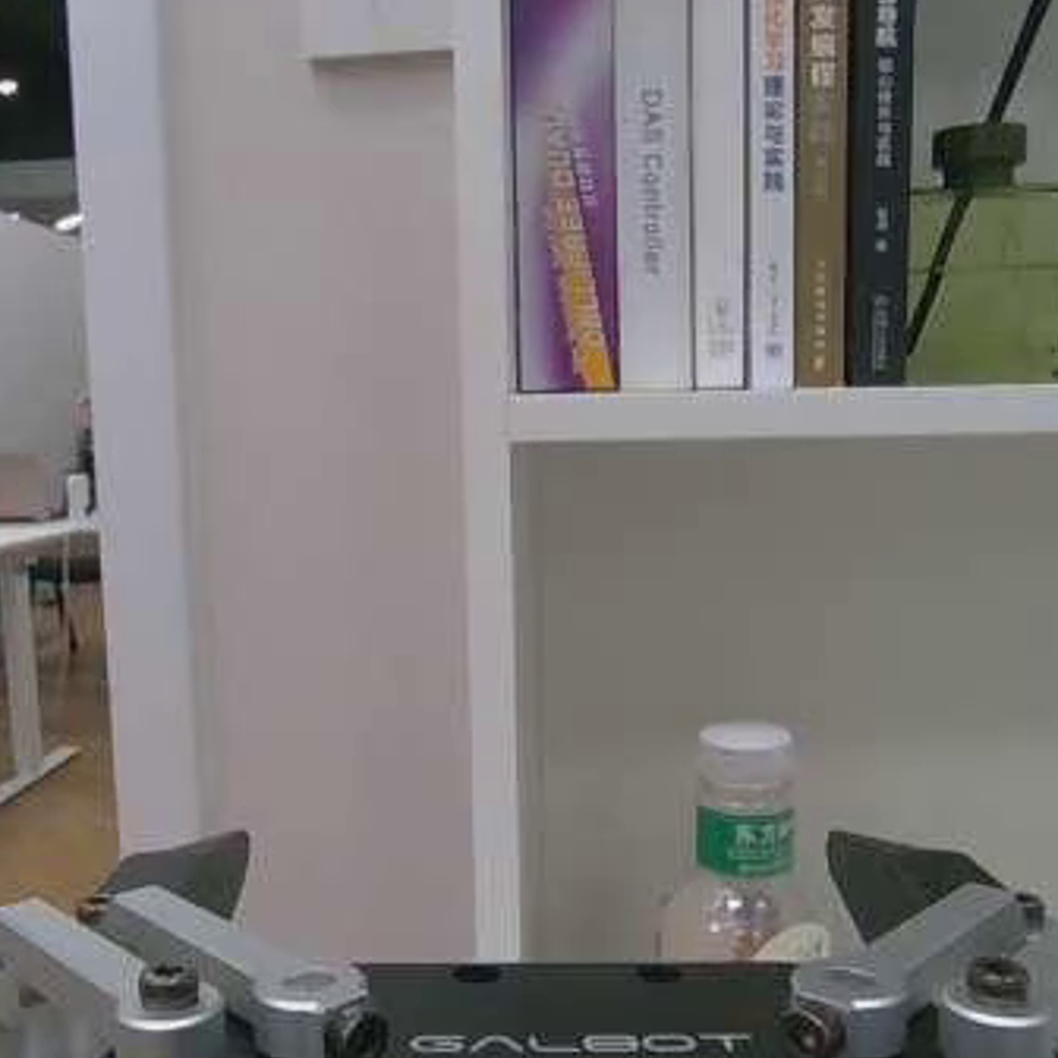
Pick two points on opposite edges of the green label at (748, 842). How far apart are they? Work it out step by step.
Real size ≈ 3.8 cm
Edges: (697, 842), (791, 842)
Size in the image = 791 − 697 = 94 px
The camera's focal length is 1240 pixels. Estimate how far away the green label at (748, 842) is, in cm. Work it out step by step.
Distance = focal length × real size / size in the image = 1240 × 3.8 / 94 = 50.1 cm
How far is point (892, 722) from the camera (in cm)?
71.4
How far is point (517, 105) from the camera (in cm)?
51.0
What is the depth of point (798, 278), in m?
0.504
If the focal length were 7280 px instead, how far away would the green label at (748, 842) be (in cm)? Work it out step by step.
Distance = focal length × real size / size in the image = 7280 × 3.8 / 94 = 294.3 cm
